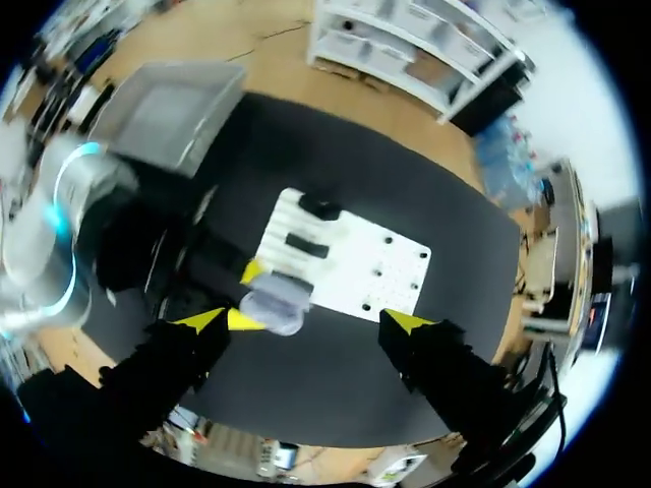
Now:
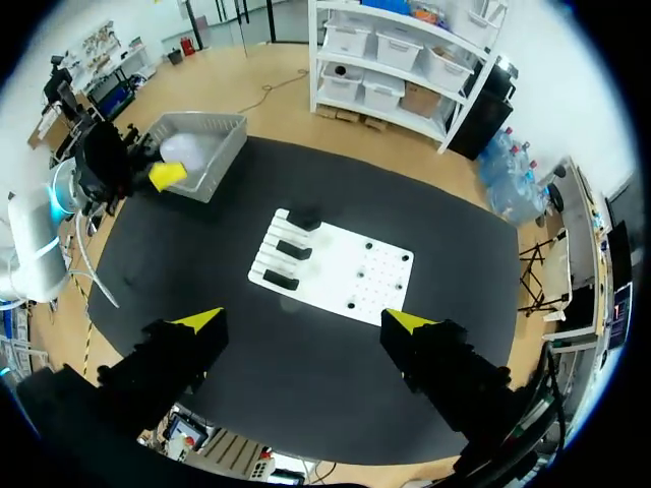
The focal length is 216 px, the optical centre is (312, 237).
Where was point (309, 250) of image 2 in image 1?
[325, 247]
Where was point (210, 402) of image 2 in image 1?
[212, 402]
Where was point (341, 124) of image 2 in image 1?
[338, 80]
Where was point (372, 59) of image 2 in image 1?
[385, 19]
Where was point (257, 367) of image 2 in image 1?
[264, 370]
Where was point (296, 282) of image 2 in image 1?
[311, 286]
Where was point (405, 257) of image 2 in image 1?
[423, 254]
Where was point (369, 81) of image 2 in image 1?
[378, 41]
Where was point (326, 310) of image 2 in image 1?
[337, 311]
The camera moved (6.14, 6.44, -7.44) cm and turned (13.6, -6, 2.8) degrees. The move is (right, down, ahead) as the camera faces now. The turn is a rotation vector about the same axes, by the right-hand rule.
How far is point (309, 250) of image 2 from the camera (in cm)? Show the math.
Match in image 1: (325, 247)
Lens distortion: small
With the camera's turn undone = (325, 247) rotated by (-13.6, 6, -2.8) degrees = (351, 299)
Disparity in y = 299 - 250 = 49 px
Pixels from centre = 299 - 237 = 62 px
Depth = (focal length * move down - pixels from centre * move ahead) / disparity = (216 * 6.44 - 62 * (-7.44)) / 49 = (1391.04 - (-461.28)) / 49 = 1852.32 / 49 = 37.8 cm
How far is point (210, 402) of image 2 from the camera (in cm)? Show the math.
Match in image 1: (212, 402)
Lens distortion: too large to triangulate
Depth by eye ~ 30.0 cm
